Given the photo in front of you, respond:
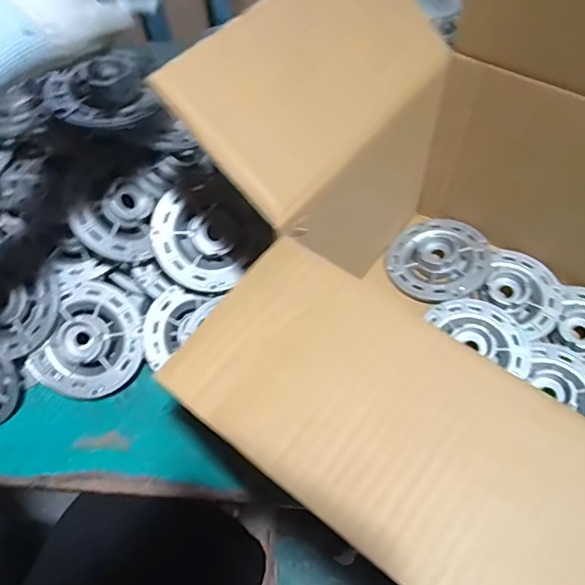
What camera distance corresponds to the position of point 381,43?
0.408 metres

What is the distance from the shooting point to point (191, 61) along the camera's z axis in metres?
0.331

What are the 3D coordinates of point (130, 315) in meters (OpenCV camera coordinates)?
(-0.157, 0.022, 0.483)

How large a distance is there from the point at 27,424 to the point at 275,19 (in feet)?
1.431

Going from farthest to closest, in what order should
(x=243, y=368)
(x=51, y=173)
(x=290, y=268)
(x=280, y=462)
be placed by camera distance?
(x=51, y=173) → (x=290, y=268) → (x=243, y=368) → (x=280, y=462)

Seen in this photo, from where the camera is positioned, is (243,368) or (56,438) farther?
(56,438)

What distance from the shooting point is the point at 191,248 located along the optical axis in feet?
1.574

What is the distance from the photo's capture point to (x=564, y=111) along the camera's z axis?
49.0 cm

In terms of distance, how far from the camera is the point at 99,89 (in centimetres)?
44.9

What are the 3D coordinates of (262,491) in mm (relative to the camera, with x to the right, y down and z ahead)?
(-48, 325, 815)

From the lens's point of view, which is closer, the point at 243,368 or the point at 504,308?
the point at 243,368

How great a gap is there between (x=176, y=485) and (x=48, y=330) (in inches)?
7.53

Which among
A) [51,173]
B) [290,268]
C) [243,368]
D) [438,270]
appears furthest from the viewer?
[438,270]

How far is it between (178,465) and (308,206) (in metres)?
0.280

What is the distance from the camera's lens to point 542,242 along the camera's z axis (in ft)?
1.815

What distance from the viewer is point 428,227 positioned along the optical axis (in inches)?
22.93

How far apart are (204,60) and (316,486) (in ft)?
0.914

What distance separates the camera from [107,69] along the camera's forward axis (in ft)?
1.511

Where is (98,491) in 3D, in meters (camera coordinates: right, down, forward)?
(-0.183, 0.188, 0.470)

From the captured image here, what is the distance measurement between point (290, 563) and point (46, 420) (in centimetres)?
74.3

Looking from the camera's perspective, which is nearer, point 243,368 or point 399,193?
point 243,368

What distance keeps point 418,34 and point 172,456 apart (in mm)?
437

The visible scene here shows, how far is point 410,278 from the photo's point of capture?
0.547 metres
